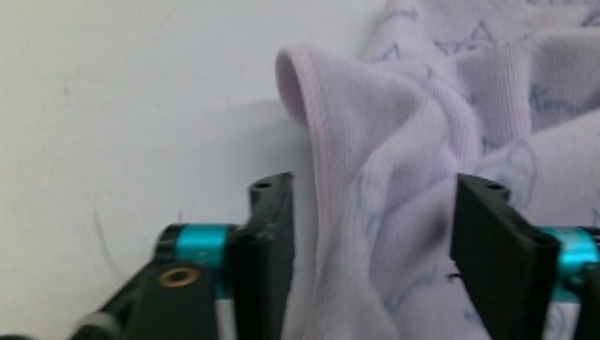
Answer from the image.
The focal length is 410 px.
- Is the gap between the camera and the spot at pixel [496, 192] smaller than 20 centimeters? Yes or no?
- Yes.
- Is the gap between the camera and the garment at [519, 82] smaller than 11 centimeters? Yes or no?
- No.
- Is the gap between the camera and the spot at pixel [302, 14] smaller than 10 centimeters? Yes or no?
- No.
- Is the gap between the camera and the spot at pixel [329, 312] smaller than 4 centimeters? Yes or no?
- No.
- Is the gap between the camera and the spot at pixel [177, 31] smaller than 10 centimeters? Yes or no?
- No.
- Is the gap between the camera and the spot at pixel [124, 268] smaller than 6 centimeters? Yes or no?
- No.
